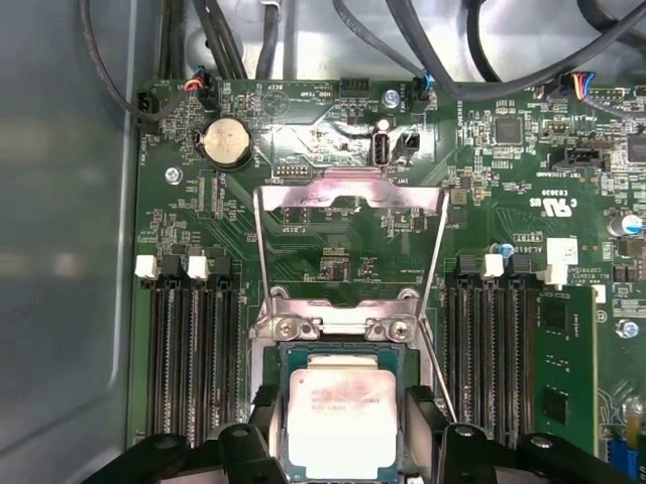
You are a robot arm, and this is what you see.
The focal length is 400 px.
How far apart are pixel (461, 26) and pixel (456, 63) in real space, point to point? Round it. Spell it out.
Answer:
Two centimetres.
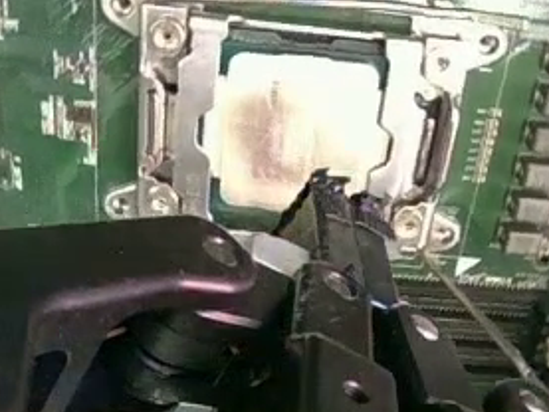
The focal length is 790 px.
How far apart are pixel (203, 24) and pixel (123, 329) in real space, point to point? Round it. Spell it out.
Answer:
Eleven centimetres.
